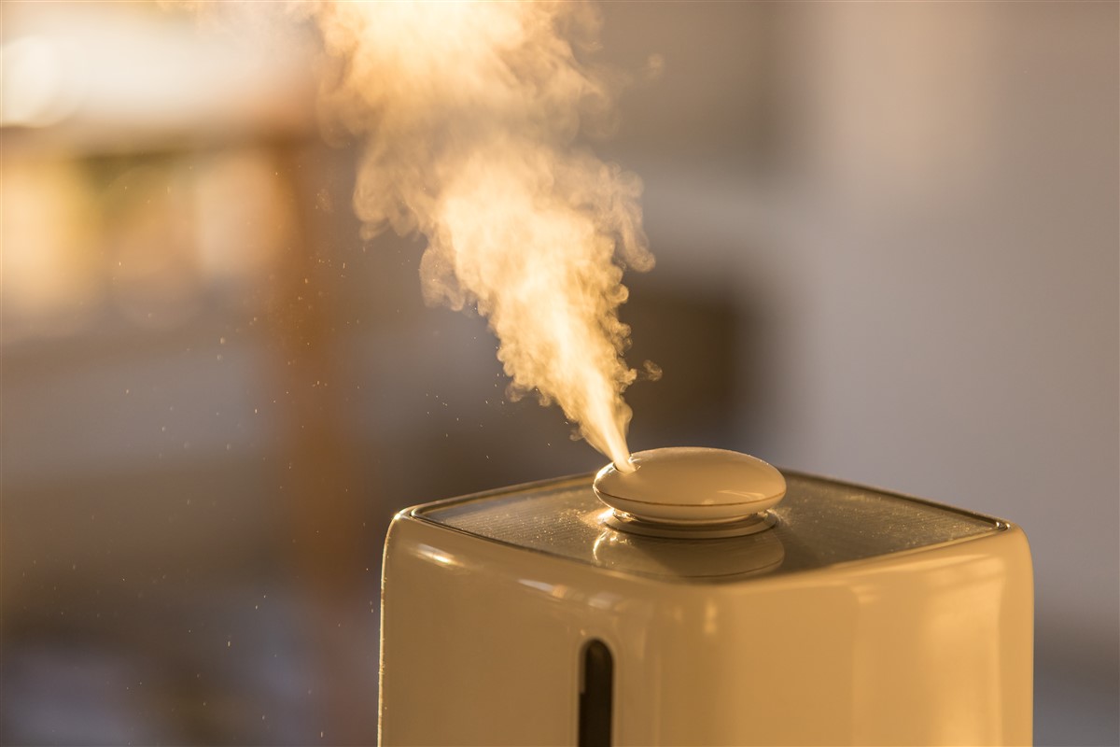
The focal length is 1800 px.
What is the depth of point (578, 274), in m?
0.773
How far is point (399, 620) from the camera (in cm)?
64.3
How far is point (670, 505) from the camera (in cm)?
61.5
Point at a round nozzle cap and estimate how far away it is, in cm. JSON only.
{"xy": [691, 487], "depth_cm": 61.6}
